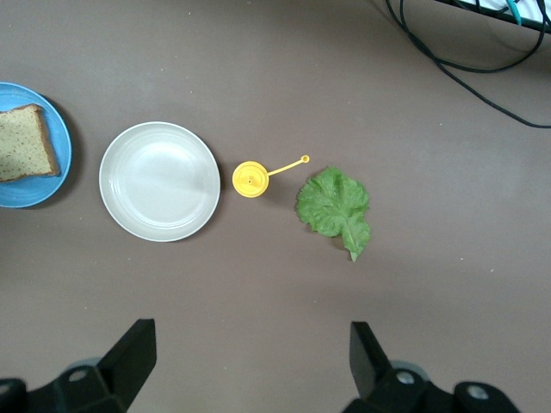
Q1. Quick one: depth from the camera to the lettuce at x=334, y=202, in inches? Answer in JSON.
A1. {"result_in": 22.8}

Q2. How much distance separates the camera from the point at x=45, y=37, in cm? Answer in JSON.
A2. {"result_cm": 53.4}

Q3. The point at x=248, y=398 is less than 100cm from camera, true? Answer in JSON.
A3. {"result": true}

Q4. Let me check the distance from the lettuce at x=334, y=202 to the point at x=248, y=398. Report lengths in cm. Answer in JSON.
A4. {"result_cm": 41.5}

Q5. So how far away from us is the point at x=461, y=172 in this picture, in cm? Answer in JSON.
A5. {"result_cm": 59.2}

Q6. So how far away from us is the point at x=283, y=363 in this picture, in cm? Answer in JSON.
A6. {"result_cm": 63.3}

